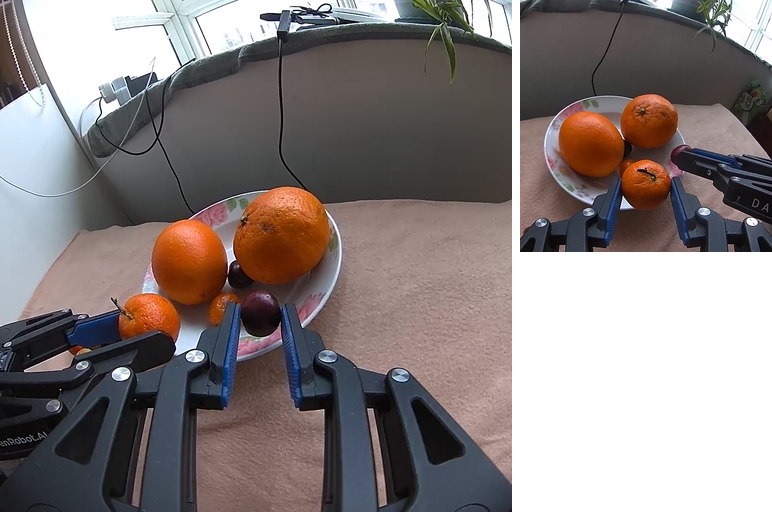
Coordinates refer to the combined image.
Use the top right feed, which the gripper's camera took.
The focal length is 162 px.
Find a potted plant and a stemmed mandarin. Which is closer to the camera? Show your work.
Potted plant: pixel (689, 4), depth: about 34.5 cm
Stemmed mandarin: pixel (646, 183), depth: about 10.2 cm
Comparison: 10.2 < 34.5
Closer: stemmed mandarin
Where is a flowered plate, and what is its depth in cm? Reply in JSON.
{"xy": [576, 188], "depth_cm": 13.9}
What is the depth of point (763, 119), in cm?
63.0
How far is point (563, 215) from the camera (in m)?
0.14
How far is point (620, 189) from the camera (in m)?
0.11
